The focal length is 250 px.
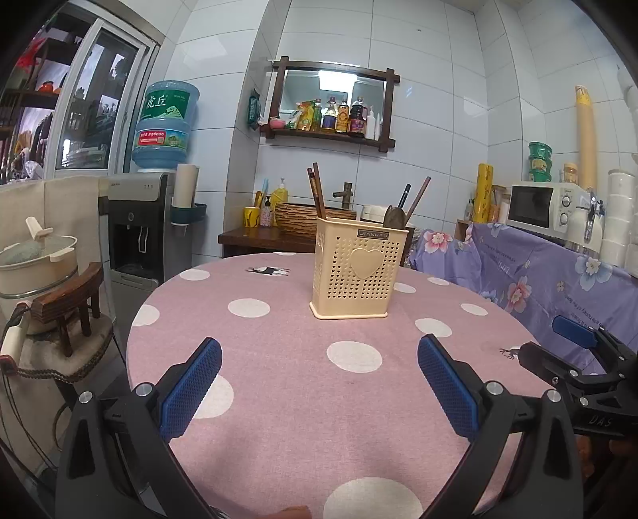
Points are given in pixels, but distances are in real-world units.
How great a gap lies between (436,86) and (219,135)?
136.2cm

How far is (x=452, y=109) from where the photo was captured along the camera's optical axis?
46.29 inches

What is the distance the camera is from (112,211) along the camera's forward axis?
72.0 centimetres

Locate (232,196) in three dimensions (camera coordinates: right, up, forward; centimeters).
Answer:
(-40.8, 33.6, 106.5)

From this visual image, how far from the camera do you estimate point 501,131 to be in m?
1.055

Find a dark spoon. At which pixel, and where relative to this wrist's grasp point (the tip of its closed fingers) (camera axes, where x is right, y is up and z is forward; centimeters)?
(393, 217), offset (13.0, 12.2, 27.8)

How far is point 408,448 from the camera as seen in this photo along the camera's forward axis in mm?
160

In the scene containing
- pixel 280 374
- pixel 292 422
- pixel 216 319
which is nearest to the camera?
pixel 292 422

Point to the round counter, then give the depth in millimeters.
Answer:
(302,399), 216 millimeters

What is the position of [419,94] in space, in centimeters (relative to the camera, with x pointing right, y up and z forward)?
(63.1, 109.8, 116.4)

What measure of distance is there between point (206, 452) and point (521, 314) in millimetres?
1009

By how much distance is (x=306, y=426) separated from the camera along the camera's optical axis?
183 millimetres

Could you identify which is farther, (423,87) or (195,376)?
(423,87)

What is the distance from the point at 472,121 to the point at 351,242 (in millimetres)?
1595

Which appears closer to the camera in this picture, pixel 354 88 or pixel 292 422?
pixel 292 422

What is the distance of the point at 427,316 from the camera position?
43.4cm

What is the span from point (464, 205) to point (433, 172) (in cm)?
30.4

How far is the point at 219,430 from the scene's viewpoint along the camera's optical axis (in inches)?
6.29

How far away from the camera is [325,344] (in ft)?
1.040
